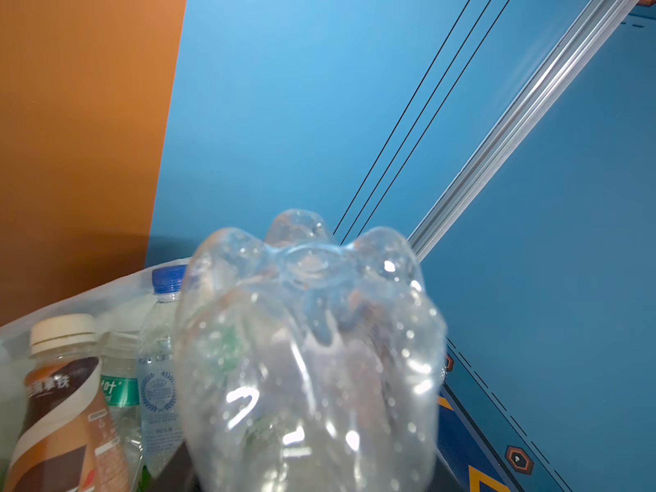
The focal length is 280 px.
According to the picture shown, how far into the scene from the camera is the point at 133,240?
34.1 centimetres

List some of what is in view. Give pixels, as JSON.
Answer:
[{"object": "clear bottle", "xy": [304, 362]}]

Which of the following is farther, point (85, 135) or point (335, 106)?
point (335, 106)

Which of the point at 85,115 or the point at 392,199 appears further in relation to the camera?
the point at 392,199

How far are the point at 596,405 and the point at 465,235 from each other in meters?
0.335

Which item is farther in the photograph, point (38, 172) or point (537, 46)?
point (537, 46)

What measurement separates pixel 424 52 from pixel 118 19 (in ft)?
1.160

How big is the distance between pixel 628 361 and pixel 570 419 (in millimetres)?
130

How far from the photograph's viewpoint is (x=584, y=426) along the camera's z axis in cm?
51.0

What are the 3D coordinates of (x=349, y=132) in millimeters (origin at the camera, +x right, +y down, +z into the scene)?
(29, -156, 405)

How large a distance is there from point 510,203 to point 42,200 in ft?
2.427

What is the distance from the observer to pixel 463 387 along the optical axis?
65.0 centimetres

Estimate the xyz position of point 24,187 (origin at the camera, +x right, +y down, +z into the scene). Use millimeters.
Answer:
(-299, -53, 247)

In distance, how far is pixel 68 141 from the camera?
0.794 ft

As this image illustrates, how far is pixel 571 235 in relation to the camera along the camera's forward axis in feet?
1.721

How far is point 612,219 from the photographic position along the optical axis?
1.605 ft

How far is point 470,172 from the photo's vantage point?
0.611 meters

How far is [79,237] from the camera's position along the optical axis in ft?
0.996
